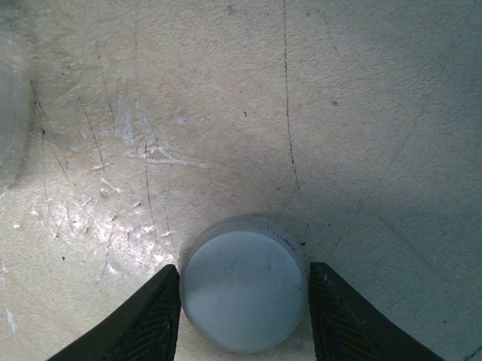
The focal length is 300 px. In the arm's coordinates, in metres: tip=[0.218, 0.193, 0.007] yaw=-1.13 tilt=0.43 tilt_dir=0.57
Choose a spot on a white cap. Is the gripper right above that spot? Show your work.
White cap: at (242, 293)
Where the gripper would land: (245, 279)
Gap right in the picture ≈ 0.000 m
Gap up in the picture ≈ -0.001 m
Picture right, in the arm's axes = (cos(yaw), sin(yaw)) = (cos(-1.13), sin(-1.13)) = (0.427, -0.904)
Picture up, in the arm's axes = (-sin(yaw), cos(yaw)) = (0.904, 0.427)
Move = gap right × picture right + gap up × picture up = 0.000 × (0.427, -0.904) + (-0.001) × (0.904, 0.427) = (-0.001, 0.000) m
Target = tip + move = (0.218, 0.193) + (-0.001, 0.000) = (0.217, 0.193) m
Distance to move = √((-0.001)² + 0.000²) = 0.001 m
Lined up (within 0.02 m)? 0.001 < 0.02, so yes
